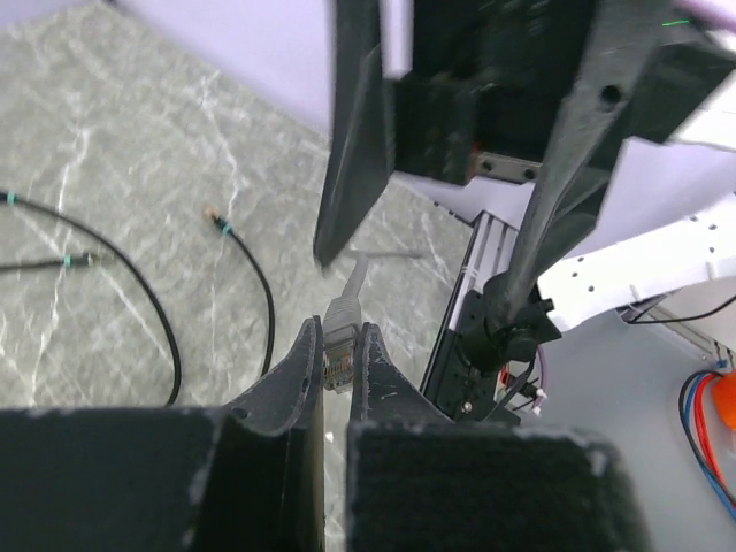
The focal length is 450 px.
* **distance camera to pixel (251, 458):** 44 mm
* **pixel (407, 291) ↔ pixel (135, 175) distance:** 372 mm
* **pixel (644, 225) depth estimate:** 695 mm
* **depth of pixel (627, 426):** 623 mm
* **pixel (518, 75) distance from lens:** 177 mm
